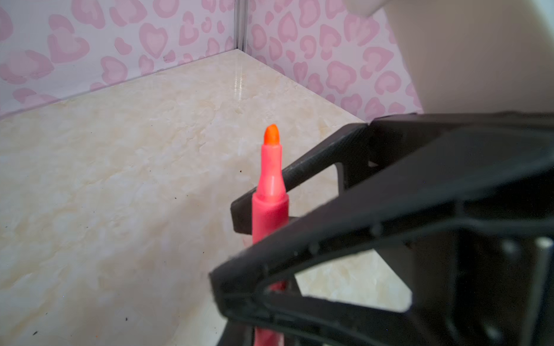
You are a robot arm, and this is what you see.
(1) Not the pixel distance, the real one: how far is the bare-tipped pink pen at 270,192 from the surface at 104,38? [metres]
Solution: about 0.579 m
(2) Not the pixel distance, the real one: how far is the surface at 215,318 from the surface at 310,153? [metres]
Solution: about 0.225 m
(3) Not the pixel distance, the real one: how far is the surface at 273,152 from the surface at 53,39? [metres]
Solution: about 0.559 m
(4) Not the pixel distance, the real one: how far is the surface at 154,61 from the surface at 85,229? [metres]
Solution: about 0.448 m
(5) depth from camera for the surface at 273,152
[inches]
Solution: about 2.9 in
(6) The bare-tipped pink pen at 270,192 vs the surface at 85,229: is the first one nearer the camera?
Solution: yep
